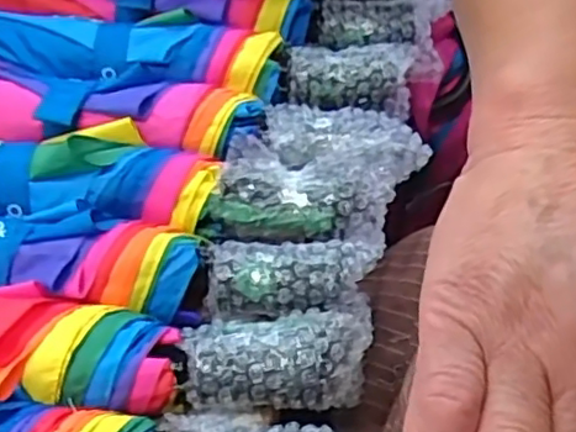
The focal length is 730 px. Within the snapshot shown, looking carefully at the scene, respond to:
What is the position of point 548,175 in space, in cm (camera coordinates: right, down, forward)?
(7.3, -1.1, 19.6)

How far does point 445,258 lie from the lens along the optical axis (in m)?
0.195

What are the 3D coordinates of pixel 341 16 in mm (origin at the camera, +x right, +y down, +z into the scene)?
(39, -133, 503)

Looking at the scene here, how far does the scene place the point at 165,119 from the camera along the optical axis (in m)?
0.431

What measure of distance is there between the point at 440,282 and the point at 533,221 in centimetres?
3.0

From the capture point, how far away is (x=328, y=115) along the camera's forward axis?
437mm

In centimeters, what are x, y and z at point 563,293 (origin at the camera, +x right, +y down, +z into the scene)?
(7.0, 2.0, 17.5)

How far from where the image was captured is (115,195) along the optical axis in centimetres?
39.6

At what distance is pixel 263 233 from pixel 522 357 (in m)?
0.247

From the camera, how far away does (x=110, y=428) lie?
0.318 meters

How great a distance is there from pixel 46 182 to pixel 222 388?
5.85 inches

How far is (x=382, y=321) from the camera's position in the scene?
44.4cm

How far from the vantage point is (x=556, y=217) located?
0.187 metres

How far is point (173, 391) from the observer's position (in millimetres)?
337

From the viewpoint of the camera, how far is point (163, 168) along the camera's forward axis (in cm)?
40.6
